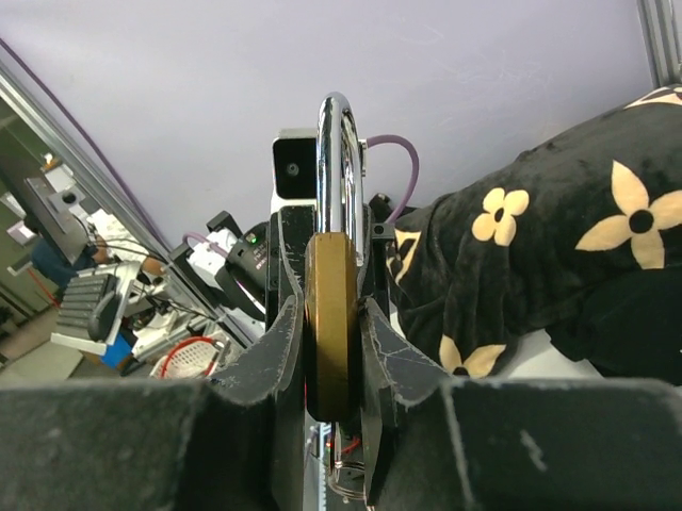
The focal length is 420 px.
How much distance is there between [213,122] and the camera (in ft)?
2.560

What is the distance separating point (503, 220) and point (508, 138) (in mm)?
253

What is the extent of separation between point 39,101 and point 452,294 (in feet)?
2.631

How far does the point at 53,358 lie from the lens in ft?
16.221

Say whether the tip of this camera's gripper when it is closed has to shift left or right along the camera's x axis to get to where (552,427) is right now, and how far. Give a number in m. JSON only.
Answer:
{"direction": "right", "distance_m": 0.018}

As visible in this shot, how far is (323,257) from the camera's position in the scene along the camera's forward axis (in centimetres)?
11.8

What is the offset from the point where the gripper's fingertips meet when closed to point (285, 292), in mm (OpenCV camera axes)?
(-27, 2, 67)

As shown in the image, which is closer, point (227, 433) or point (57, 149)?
point (227, 433)

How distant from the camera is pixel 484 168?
839 millimetres

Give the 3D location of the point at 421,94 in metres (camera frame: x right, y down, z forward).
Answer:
(0.149, -0.301, 0.767)

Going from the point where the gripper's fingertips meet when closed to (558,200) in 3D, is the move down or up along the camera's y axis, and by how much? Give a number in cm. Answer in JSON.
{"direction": "up", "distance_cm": 10.0}

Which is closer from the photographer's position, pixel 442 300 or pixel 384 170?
pixel 442 300

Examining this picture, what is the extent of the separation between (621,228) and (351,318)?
2.027ft

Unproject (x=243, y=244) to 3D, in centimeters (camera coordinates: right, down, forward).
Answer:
(-7.5, -1.0, 32.3)

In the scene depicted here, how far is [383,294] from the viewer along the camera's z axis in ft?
0.767

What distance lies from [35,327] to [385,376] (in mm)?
6940

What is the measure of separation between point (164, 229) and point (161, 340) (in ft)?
2.353

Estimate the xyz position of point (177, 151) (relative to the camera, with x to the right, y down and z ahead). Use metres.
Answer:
(-0.318, -0.204, 0.805)

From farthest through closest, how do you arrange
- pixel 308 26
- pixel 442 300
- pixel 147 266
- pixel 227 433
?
pixel 147 266, pixel 308 26, pixel 442 300, pixel 227 433

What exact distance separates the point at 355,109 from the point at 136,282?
60.3cm

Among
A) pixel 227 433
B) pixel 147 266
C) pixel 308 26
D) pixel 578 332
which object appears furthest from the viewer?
pixel 147 266

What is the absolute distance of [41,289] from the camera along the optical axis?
5.060m

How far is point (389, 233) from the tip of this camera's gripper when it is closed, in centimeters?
11.2

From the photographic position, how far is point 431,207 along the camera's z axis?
30.65 inches

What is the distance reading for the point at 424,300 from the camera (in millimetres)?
679

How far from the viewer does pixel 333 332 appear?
112 millimetres

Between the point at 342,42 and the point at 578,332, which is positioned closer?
the point at 578,332
